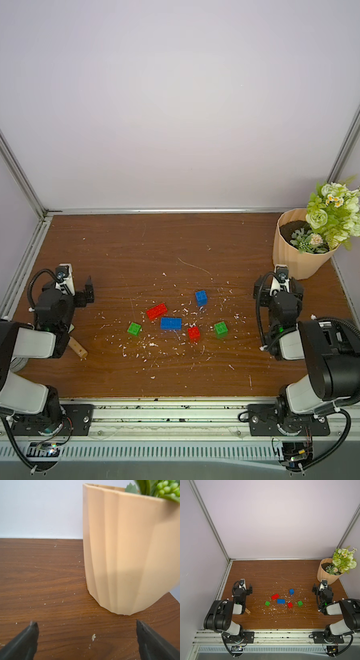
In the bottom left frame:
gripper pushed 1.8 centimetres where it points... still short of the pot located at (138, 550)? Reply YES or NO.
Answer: YES.
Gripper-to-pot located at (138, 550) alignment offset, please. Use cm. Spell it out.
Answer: Right by five centimetres and up by six centimetres.
